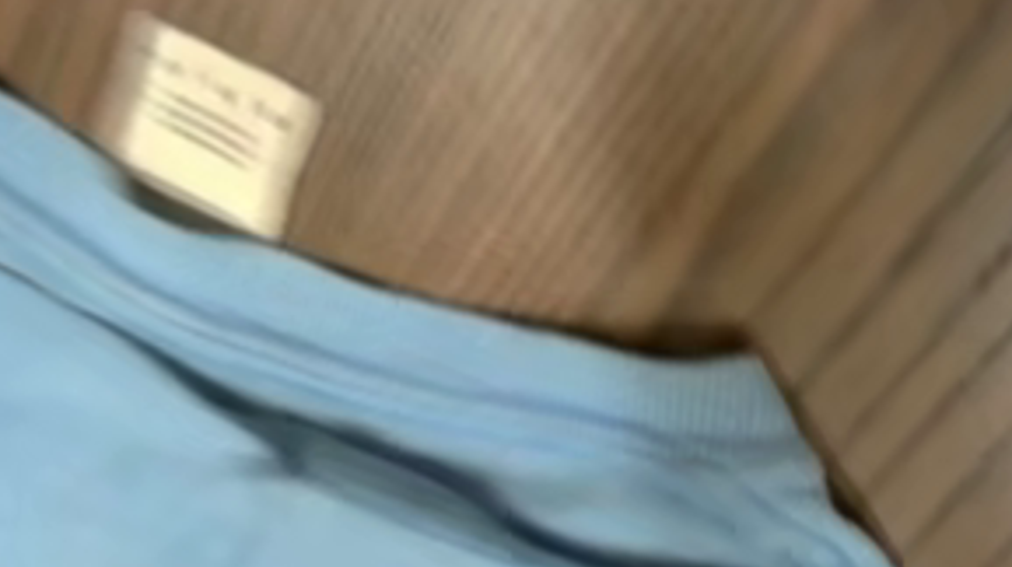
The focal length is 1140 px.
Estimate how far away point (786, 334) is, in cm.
16.4
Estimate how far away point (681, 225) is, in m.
0.159
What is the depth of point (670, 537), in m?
0.183
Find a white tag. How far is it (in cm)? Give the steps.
Position in the image: (211, 124)
Edges: (117, 85), (297, 170)
Size in pixels = sqrt((297 - 117)^2 + (170 - 85)^2) = 199 px
Physical size ≈ 2.9 cm
Depth = focal length * physical size / size in pixels = 1140 * 2.9 / 199 = 16.6 cm
